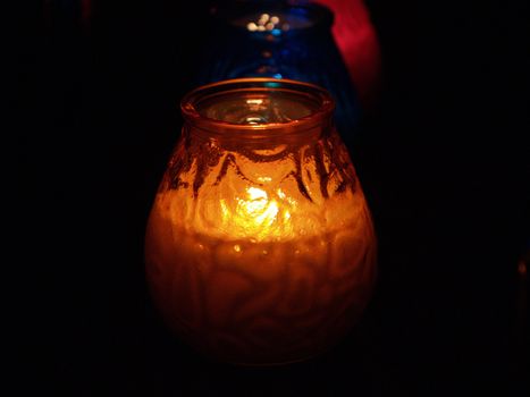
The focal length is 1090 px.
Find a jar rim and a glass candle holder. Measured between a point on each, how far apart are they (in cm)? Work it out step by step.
Jar rim: at (258, 87), depth ≈ 44.8 cm
Glass candle holder: at (261, 226), depth ≈ 40.9 cm
Difference in the image plane ≈ 5.6 cm
Depth difference = 44.8 − 40.9 = 3.9 cm
Distance = √(difference in the image plane² + depth difference²) = √(5.6² + 3.9²) = 6.8 cm
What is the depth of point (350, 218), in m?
0.420
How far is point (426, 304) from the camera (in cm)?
47.9
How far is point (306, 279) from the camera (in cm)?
41.0
